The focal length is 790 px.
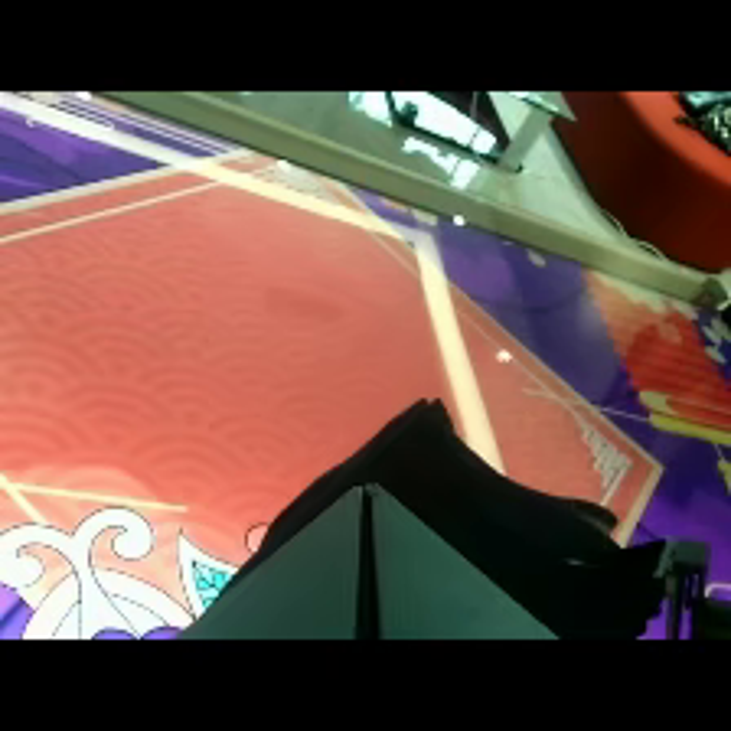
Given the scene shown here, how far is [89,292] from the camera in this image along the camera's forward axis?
67.3cm

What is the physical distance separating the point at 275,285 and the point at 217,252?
6.7cm

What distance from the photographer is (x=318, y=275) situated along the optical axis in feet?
2.723

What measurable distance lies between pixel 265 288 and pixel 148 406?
0.687ft

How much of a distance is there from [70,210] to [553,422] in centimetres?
53.4

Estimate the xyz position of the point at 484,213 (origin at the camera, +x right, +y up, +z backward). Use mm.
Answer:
(196, 227, -1074)

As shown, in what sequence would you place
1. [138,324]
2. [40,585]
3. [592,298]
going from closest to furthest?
1. [40,585]
2. [138,324]
3. [592,298]

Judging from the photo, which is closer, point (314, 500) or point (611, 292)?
point (314, 500)

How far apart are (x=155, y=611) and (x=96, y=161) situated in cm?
48.5

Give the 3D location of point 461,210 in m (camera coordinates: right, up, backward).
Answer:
(0.162, 0.229, -1.059)

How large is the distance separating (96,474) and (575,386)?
570mm

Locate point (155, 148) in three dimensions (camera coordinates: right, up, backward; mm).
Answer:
(-203, 252, -853)

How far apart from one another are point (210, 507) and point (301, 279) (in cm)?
31.1

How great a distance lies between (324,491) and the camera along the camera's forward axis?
641 mm

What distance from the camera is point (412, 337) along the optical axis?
83.2cm

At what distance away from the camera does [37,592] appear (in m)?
0.487

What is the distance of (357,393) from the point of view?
2.418 ft

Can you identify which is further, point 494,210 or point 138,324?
point 494,210

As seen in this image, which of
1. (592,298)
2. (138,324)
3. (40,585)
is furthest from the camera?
(592,298)

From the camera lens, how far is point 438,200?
3.425ft

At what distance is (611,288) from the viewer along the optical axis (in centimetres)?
111.8

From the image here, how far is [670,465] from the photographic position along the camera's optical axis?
89.0 cm
